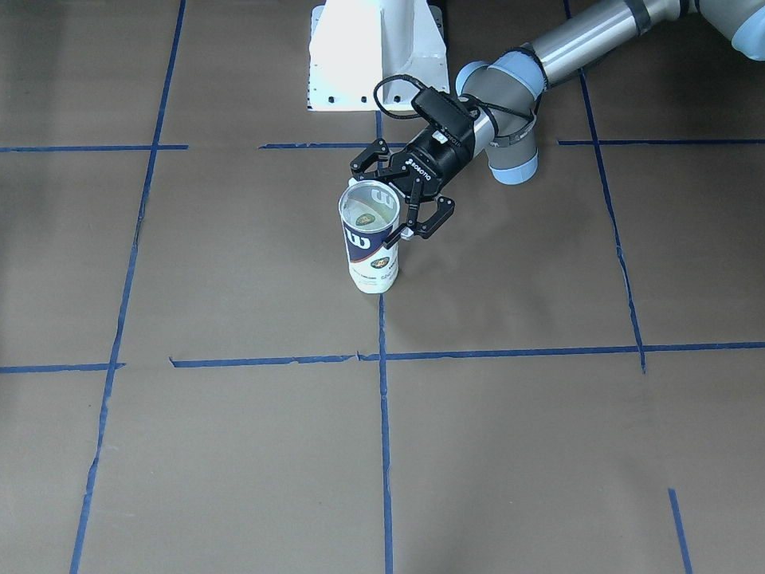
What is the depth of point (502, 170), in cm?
85.7
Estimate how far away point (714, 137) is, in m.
1.034
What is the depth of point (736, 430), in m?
0.811
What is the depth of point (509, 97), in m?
0.738
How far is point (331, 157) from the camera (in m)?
0.977
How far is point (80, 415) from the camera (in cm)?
78.0
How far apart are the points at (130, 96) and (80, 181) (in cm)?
19.5
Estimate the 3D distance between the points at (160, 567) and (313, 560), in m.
0.194
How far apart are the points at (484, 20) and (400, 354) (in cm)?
73.5
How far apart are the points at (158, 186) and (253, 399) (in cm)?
41.3
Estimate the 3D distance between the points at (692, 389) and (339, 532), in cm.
55.8
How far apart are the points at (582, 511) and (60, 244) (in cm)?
89.4
